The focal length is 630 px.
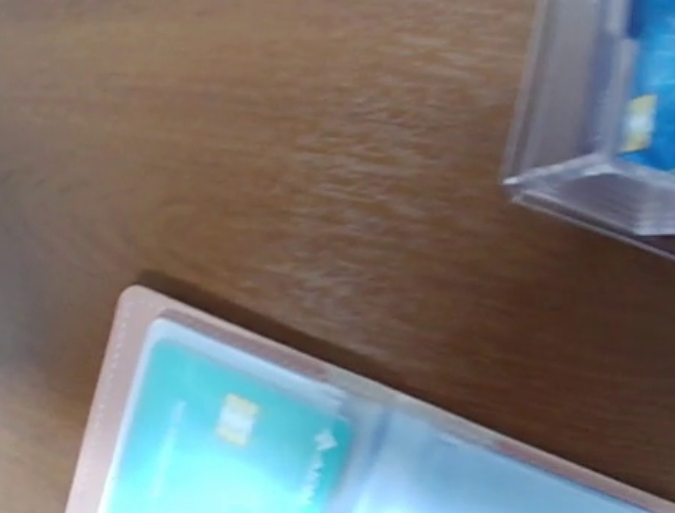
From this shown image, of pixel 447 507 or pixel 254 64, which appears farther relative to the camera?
pixel 254 64

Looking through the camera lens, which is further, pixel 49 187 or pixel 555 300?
pixel 49 187

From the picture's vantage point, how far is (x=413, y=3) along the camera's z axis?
152 millimetres

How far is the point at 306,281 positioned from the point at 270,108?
46 millimetres

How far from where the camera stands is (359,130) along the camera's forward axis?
15.4 cm

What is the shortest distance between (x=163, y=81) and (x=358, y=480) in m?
0.120

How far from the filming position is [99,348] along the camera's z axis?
17.0 cm

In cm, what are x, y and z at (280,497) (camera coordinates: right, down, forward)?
(-1.3, 5.8, 14.5)

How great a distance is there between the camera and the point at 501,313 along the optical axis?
0.142 metres

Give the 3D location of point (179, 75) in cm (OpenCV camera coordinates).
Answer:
(-4.4, -5.1, 16.9)

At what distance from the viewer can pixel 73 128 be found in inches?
7.00

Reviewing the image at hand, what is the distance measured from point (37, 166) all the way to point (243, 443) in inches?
4.27

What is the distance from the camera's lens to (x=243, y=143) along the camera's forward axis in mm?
162

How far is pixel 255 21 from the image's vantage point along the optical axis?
6.44 inches

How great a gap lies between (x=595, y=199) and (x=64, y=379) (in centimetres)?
15.4

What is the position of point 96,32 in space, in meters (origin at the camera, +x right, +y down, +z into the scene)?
(-0.075, -0.072, 0.179)

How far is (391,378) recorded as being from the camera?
5.81 inches

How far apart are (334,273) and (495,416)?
5.2 centimetres

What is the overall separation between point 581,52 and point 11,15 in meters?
0.187

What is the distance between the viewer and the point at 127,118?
0.172 meters

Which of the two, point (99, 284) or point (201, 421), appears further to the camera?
point (99, 284)
